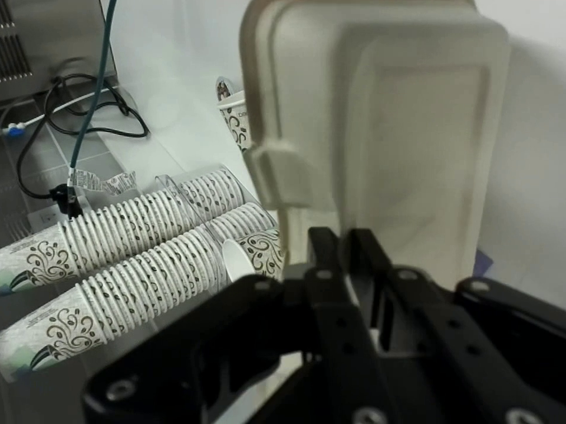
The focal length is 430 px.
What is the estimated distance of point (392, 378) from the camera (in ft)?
0.294

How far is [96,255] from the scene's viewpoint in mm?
633

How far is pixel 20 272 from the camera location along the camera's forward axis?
0.605 meters

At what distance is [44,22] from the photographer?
1001mm

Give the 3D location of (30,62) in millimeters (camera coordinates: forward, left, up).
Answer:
(1040, 625, 370)

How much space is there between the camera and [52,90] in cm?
107.8

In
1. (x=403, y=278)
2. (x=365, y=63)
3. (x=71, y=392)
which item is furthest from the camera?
(x=71, y=392)

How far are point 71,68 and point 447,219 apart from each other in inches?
45.29

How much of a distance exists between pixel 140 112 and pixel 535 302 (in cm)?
108.0

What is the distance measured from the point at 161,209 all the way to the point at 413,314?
1.985 ft

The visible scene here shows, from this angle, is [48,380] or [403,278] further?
[48,380]

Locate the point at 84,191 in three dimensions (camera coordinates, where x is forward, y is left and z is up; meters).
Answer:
(0.779, 0.367, 0.038)

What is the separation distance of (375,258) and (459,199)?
0.241 ft

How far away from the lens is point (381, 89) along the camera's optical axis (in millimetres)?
163

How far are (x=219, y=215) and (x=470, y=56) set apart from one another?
0.560 m

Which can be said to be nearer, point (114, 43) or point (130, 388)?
point (130, 388)

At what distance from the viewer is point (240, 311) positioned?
0.108m

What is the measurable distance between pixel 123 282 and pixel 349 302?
0.518 m

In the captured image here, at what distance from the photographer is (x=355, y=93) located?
0.159 metres

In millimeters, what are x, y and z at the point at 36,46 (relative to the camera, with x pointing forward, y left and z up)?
(1024, 600, 403)

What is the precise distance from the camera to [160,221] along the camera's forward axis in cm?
66.2

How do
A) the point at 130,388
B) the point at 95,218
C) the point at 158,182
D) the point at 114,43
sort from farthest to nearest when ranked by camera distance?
the point at 114,43
the point at 158,182
the point at 95,218
the point at 130,388

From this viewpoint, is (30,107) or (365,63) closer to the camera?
(365,63)
